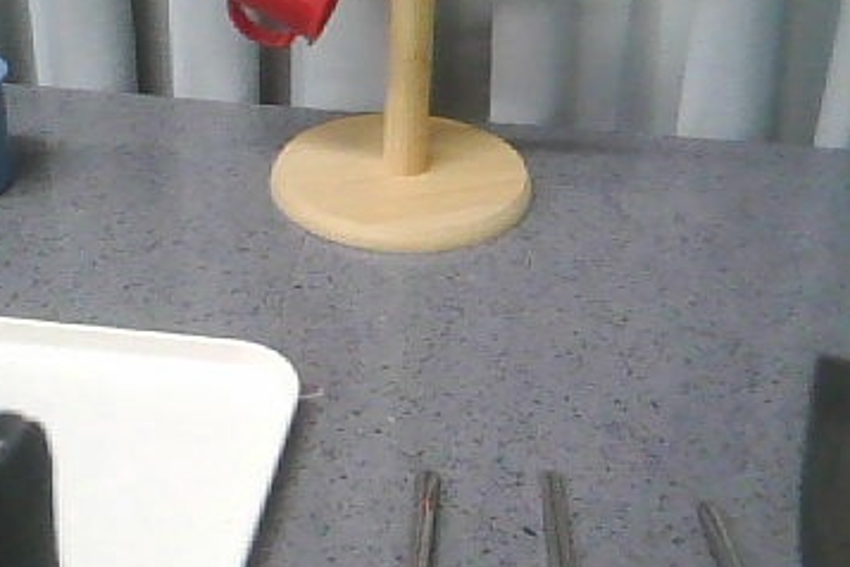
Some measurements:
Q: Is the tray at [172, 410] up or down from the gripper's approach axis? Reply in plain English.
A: For pointing at the tray at [172, 410], the required vertical shift in the gripper's frame is down.
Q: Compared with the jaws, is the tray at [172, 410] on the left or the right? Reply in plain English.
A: In the photo, the tray at [172, 410] is found to the left of the gripper.
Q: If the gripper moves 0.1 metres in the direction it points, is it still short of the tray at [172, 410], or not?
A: Yes.
